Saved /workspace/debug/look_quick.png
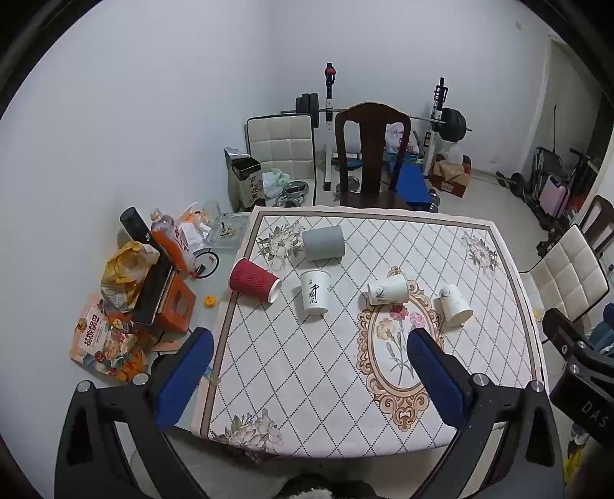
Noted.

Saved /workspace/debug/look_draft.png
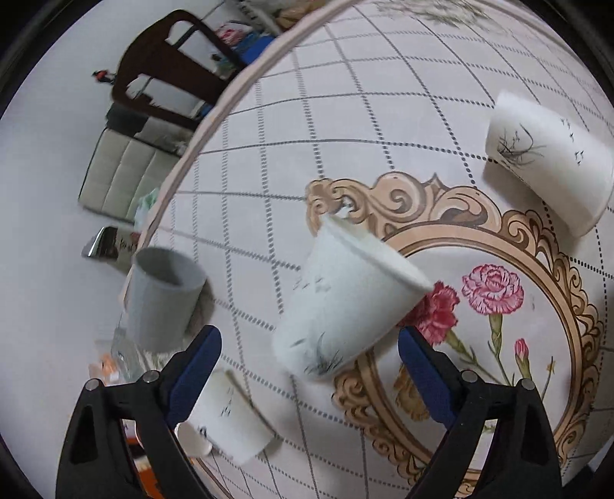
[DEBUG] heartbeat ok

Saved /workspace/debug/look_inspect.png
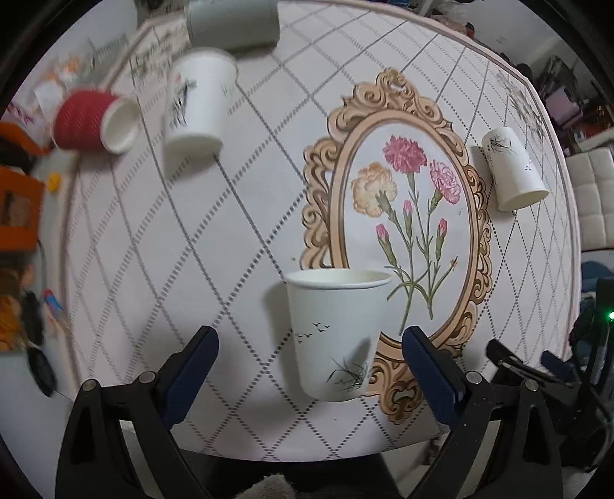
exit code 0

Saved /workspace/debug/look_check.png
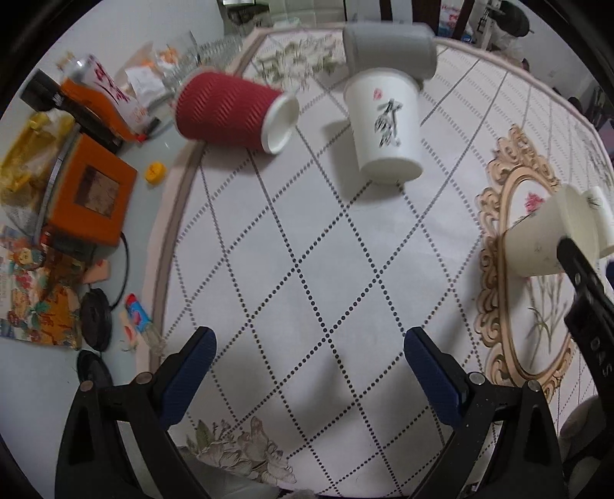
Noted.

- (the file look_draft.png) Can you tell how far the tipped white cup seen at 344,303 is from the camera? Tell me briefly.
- That's 116 mm.
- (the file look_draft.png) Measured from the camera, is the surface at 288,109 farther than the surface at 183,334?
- No.
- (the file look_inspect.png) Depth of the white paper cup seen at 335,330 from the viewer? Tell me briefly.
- Roughly 136 mm from the viewpoint.
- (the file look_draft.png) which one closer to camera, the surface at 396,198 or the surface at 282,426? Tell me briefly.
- I'd say the surface at 396,198.
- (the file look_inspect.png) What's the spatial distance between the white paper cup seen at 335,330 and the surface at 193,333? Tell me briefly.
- It comes to 134 mm.
